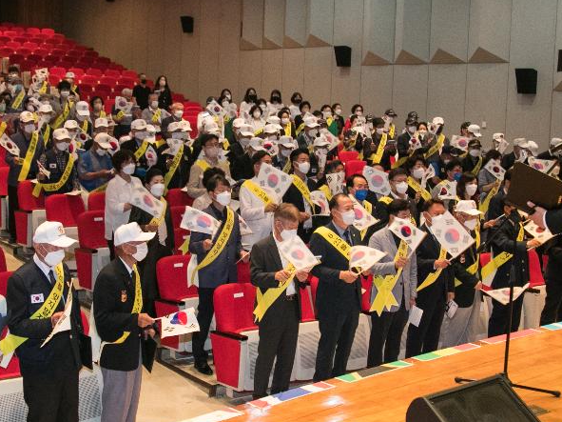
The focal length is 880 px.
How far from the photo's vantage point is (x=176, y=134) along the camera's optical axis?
11.9m

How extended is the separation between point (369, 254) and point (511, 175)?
241 cm

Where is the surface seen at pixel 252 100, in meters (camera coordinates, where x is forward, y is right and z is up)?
(18.48, -0.61, 2.32)

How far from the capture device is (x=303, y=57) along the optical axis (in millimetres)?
21851

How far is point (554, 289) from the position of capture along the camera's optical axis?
8.23 m

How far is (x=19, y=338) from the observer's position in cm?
502

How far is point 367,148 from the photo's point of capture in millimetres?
14327

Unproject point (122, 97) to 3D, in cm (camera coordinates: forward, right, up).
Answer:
(1651, -301, 214)

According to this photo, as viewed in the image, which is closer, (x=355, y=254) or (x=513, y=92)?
(x=355, y=254)

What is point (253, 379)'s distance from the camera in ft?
22.4

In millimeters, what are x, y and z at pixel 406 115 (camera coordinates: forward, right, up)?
(18979, 2655, 2031)

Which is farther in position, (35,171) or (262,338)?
(35,171)

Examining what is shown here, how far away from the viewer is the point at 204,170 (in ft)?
29.6

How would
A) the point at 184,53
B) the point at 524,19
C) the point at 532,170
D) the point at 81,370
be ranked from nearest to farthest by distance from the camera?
the point at 532,170 → the point at 81,370 → the point at 524,19 → the point at 184,53

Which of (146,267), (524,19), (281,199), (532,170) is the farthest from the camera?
(524,19)

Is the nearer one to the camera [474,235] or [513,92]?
[474,235]

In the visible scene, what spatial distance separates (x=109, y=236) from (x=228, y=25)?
17.1m

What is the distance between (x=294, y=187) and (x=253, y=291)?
263cm

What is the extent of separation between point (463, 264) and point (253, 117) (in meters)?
8.51

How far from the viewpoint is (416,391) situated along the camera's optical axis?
16.2 ft

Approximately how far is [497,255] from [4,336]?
4.35 meters

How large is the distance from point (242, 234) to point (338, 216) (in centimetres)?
171

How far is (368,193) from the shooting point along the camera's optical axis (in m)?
10.4
